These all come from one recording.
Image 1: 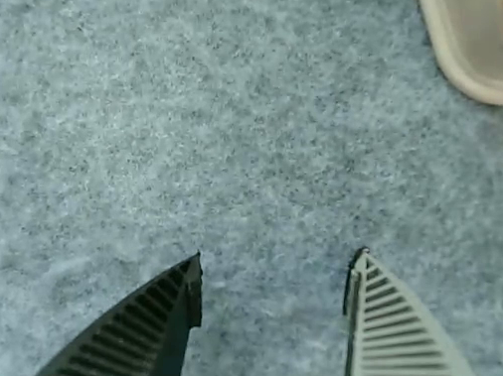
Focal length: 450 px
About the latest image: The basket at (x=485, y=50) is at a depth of 4.7 inches.
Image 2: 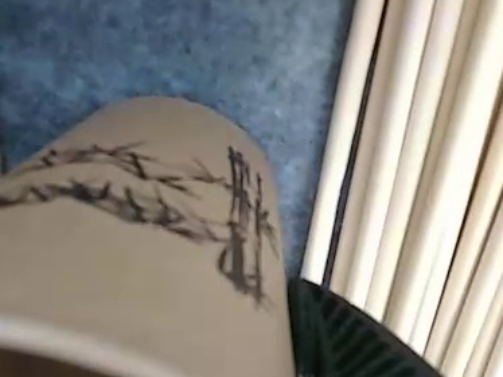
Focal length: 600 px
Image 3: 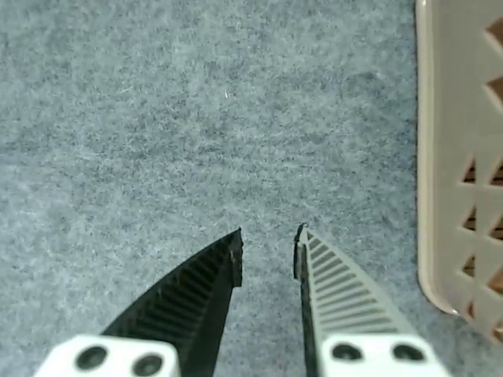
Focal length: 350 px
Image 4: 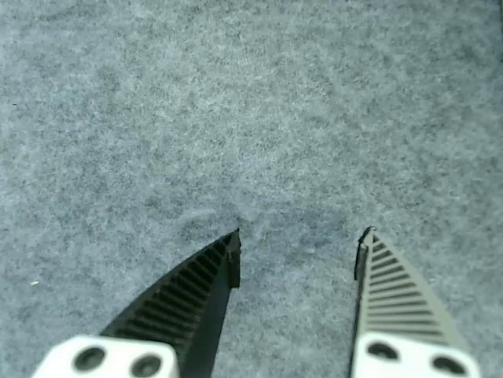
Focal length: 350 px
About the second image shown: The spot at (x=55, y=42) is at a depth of 5.4 inches.
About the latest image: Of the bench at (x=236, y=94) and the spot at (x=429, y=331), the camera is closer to the spot at (x=429, y=331).
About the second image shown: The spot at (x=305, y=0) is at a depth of 5.1 inches.
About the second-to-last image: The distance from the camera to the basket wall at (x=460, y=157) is 5.0 inches.
